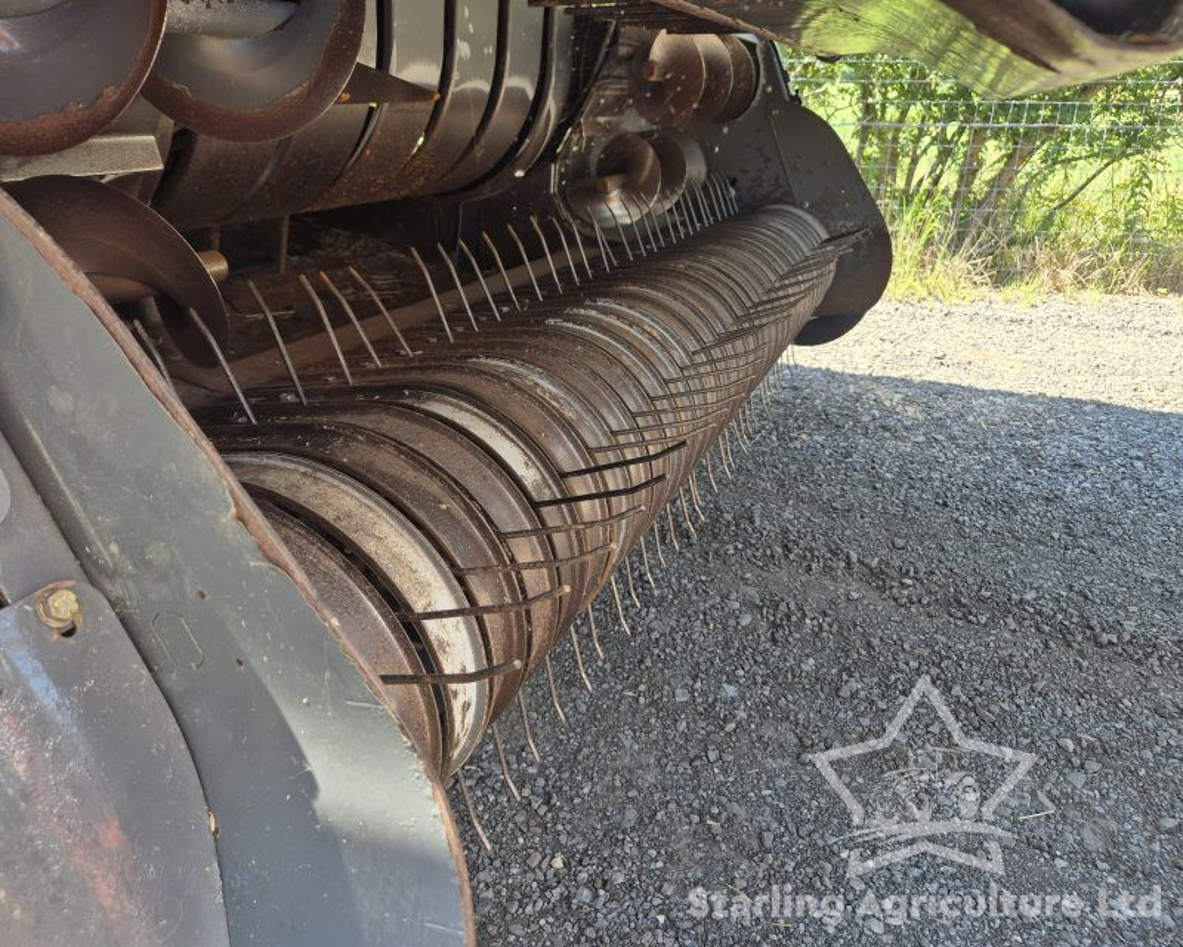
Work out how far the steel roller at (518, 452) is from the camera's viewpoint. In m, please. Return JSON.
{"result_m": 2.63}
